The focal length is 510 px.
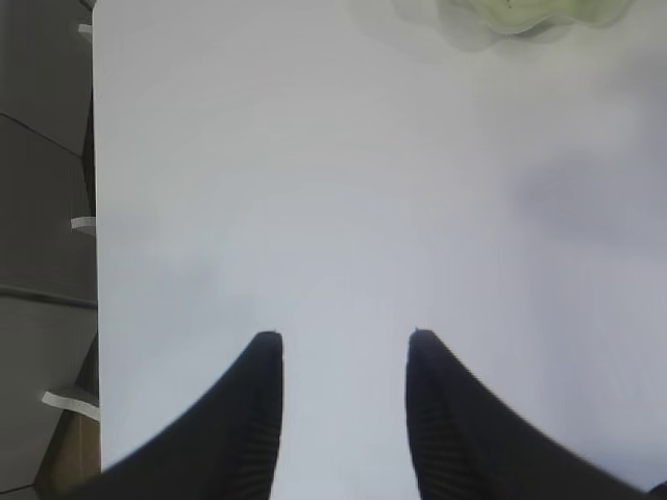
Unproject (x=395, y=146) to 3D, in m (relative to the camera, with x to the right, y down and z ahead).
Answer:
(0.056, -0.079, 0.468)

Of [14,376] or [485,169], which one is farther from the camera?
[14,376]

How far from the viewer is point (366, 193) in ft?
1.52

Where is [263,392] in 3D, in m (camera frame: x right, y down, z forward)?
(-0.013, 0.029, 0.094)

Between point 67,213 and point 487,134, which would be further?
point 67,213

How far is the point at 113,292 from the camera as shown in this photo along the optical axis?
498 mm

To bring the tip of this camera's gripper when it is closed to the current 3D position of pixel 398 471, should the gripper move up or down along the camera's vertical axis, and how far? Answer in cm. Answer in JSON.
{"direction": "down", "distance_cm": 15.2}

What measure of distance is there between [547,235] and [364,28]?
26.5 centimetres

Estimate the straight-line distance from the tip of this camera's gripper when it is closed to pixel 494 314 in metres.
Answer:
0.32

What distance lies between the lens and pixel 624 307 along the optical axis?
0.39 metres

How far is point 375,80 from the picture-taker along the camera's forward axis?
49.0 centimetres

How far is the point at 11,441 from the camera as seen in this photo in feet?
3.48

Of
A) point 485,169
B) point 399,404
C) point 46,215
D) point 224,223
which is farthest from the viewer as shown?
point 46,215

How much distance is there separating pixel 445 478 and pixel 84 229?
135.5 cm

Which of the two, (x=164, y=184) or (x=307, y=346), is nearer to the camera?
(x=307, y=346)

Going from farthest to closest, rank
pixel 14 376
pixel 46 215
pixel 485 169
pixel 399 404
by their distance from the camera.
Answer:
pixel 46 215, pixel 14 376, pixel 485 169, pixel 399 404

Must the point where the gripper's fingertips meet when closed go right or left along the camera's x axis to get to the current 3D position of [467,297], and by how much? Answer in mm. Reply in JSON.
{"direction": "right", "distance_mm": 107}

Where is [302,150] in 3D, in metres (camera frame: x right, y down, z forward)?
(-0.030, -0.079, 0.489)

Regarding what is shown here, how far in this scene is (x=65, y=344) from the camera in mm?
1182

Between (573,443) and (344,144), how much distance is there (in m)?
0.31

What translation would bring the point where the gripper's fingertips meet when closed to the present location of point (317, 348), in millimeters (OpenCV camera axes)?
(-16, 67, 316)

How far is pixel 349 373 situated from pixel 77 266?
1.04 meters

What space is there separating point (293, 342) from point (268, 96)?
0.24 meters

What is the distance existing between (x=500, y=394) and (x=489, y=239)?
0.403 ft

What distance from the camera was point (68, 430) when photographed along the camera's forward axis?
121.6cm

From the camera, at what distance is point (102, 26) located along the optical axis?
58.7 centimetres

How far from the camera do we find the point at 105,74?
568mm
